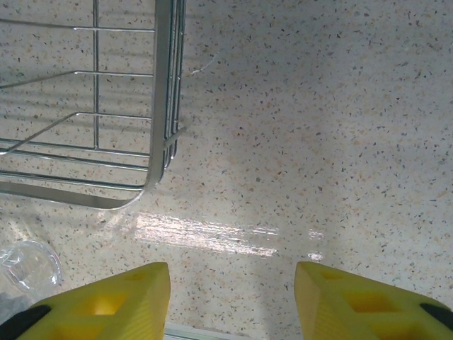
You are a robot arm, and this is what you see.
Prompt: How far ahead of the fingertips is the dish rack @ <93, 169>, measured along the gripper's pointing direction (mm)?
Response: 154 mm.

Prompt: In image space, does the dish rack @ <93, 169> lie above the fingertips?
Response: Yes.

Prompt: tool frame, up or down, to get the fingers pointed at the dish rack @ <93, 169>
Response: The gripper should go down.

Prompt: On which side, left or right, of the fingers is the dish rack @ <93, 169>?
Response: That's left.

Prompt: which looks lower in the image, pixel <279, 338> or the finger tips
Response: In the image, pixel <279, 338> appears lower than the finger tips.

